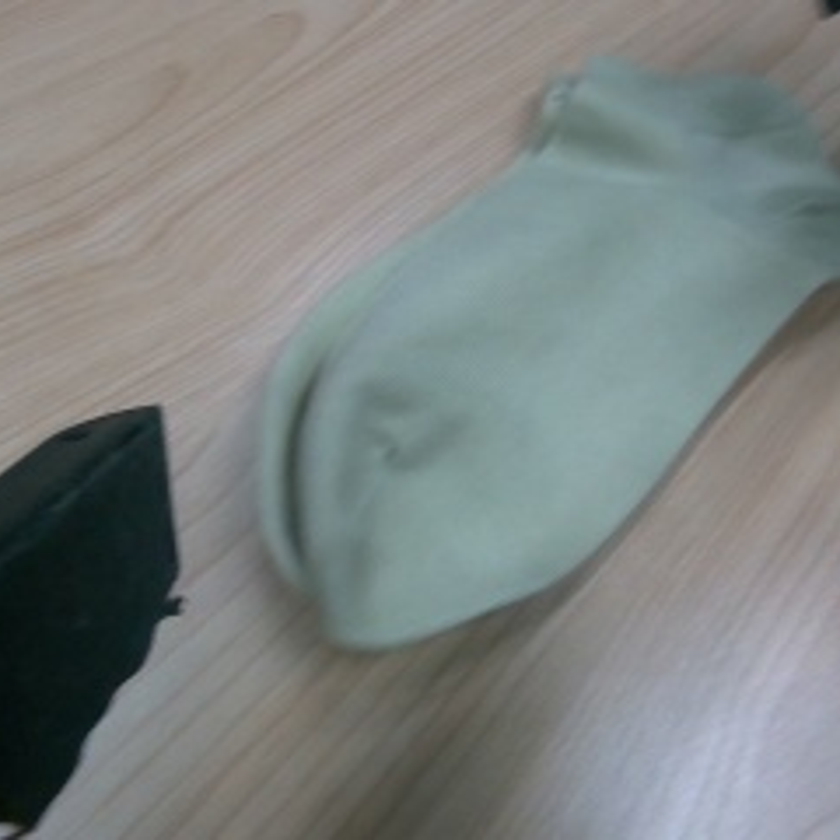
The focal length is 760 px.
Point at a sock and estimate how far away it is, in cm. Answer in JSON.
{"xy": [540, 369], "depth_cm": 17.2}
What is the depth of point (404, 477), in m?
0.149
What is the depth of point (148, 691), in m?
0.133
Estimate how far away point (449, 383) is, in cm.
16.0
